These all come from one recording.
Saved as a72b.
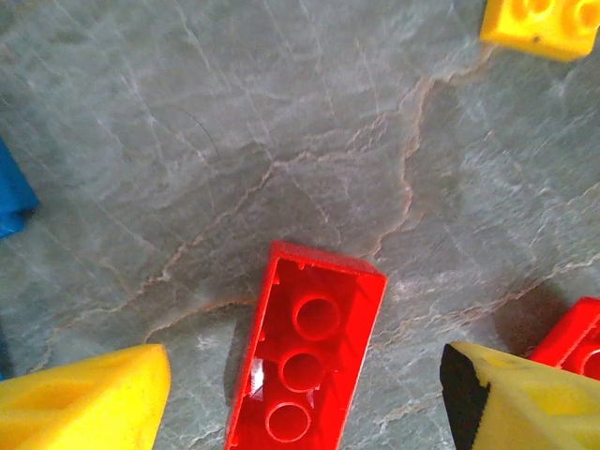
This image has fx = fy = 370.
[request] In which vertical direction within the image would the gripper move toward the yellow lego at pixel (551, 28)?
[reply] Up.
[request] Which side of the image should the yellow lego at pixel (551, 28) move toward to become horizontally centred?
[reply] Left.
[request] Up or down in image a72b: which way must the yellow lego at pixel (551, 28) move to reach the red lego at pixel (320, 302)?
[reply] Down.
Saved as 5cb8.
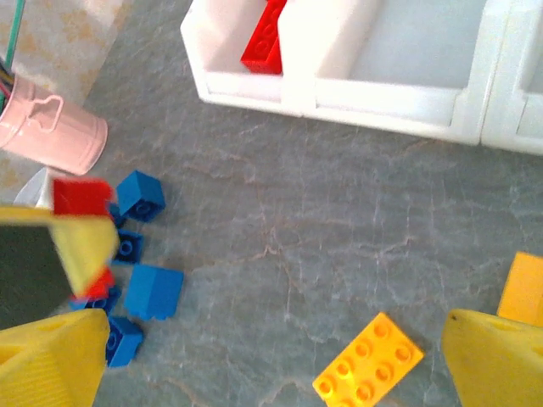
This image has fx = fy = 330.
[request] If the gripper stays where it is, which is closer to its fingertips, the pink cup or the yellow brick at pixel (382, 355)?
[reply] The yellow brick.
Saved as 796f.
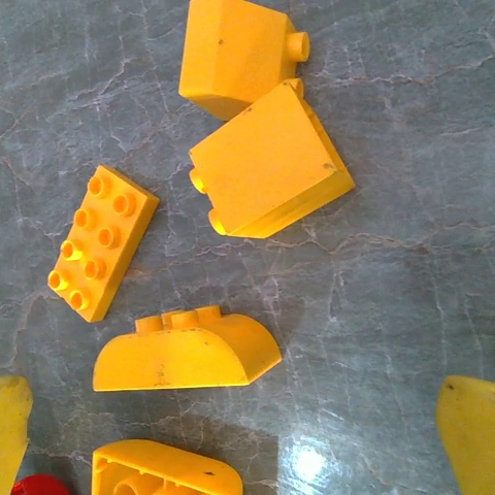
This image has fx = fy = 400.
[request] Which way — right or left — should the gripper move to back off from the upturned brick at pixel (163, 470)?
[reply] Right.
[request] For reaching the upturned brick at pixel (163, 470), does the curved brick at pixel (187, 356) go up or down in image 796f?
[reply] Down.
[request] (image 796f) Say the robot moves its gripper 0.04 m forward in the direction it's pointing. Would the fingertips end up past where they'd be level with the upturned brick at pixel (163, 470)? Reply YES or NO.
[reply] YES.
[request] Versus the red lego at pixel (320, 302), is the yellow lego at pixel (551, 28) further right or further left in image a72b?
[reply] Right.
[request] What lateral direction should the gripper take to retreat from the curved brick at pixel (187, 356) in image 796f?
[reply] Right.
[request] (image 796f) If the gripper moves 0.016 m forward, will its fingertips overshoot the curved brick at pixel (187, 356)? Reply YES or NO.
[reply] NO.
